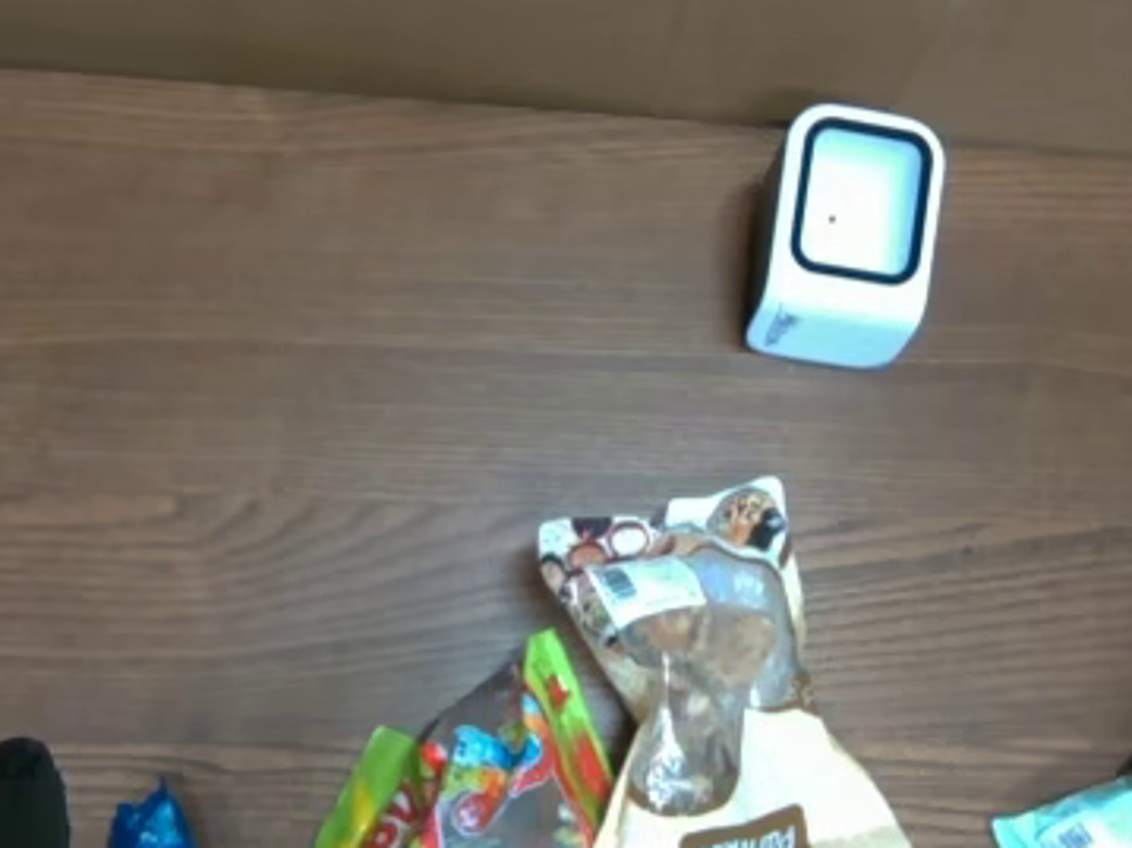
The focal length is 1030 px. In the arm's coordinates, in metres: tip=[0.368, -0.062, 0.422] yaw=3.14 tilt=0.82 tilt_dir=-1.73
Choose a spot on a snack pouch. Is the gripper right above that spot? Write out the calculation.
Snack pouch: pixel (752, 846)
Where the gripper would land: (442, 804)
Gap right in the picture ≈ 0.144 m
Gap up in the picture ≈ -0.017 m
Picture right, in the arm's axes = (cos(yaw), sin(yaw)) = (cos(3.14), sin(3.14)) = (-1.000, 0.002)
Picture up, in the arm's axes = (-sin(yaw), cos(yaw)) = (-0.002, -1.000)
Move = gap right · picture right + gap up · picture up = 0.144 · (-1.000, 0.002) + (-0.017) · (-0.002, -1.000) = (-0.144, 0.017) m
Target = tip + move = (0.368, -0.062) + (-0.144, 0.017) = (0.224, -0.045) m
Length of the move = √((-0.144)² + 0.017²) = 0.145 m
Lined up (within 0.02 m)? 0.145 ≥ 0.02, so no
